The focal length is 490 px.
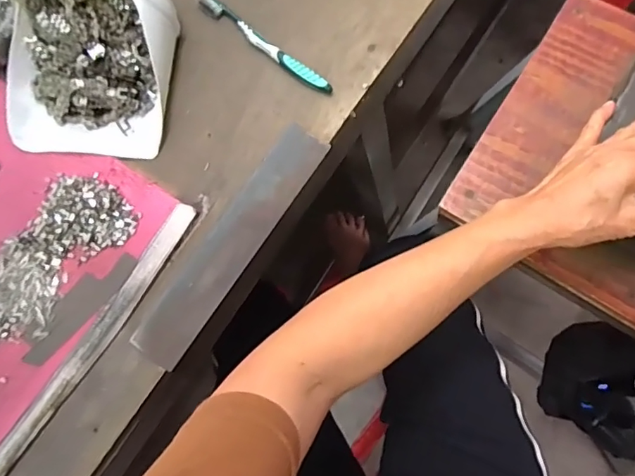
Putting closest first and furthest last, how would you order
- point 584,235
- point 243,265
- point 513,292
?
point 584,235
point 243,265
point 513,292

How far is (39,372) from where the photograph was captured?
47.8 centimetres

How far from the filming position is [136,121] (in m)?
0.515

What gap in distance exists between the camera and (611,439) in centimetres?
49.4

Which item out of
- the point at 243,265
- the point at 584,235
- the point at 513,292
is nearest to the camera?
the point at 584,235

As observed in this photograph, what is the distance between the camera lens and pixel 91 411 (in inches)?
18.69

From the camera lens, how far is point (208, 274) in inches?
18.51

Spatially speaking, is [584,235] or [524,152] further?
[524,152]

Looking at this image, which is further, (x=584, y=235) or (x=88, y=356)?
(x=88, y=356)

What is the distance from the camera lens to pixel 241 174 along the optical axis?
1.601 feet

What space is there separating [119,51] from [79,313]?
0.822 ft

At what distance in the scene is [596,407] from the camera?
50.2 cm

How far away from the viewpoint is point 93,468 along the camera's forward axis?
46.1cm

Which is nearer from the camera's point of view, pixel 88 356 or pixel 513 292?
pixel 88 356

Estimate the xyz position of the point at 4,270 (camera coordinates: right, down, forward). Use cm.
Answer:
(-28.4, 2.5, 49.8)

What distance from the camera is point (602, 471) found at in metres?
0.972

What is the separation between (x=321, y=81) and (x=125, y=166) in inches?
8.31

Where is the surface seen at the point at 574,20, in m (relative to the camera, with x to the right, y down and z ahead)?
(0.285, -0.243, 0.487)

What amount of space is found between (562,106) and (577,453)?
2.757 feet

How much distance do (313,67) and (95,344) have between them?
332 mm

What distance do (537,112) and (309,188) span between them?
252mm

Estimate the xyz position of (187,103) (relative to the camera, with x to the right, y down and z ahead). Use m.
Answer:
(-0.131, -0.142, 0.513)

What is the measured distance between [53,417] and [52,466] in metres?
0.040
